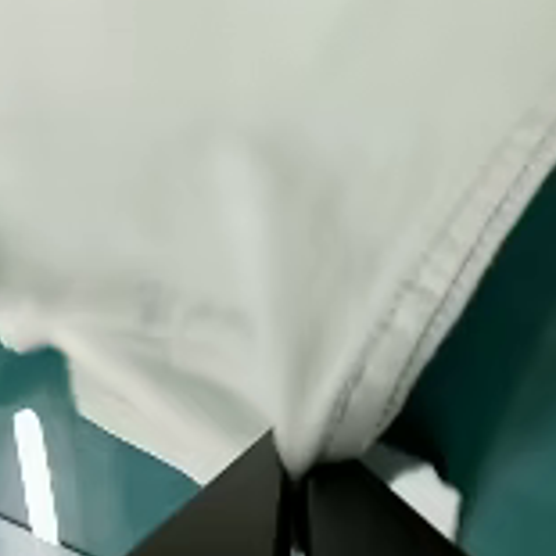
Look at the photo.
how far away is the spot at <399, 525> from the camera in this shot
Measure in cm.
12 cm
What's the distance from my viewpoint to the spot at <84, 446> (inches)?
16 in
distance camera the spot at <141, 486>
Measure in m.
0.40 m
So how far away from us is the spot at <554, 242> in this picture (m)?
0.26 m
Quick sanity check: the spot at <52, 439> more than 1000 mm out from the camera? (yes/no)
no
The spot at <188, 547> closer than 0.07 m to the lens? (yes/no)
no
